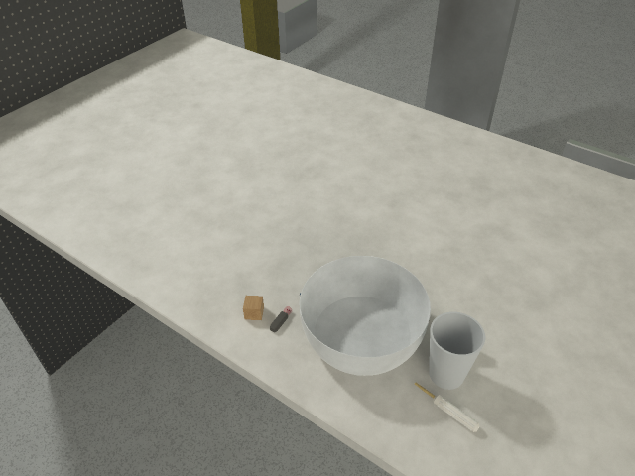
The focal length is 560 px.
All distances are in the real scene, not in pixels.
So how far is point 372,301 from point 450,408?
241 millimeters
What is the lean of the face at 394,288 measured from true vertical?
19 degrees
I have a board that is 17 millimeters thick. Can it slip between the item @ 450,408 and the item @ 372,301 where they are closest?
Yes
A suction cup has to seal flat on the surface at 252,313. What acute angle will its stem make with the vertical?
88 degrees
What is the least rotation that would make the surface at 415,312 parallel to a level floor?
68 degrees
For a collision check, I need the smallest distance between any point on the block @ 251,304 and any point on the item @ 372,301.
77 millimeters
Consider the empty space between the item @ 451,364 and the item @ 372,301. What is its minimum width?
11 millimeters
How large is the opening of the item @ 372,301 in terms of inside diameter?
209 millimeters
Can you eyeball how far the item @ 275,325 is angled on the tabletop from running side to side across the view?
59 degrees
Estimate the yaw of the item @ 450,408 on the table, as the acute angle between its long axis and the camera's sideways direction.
43 degrees
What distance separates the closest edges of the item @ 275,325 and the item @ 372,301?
38 millimeters
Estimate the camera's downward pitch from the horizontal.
44 degrees
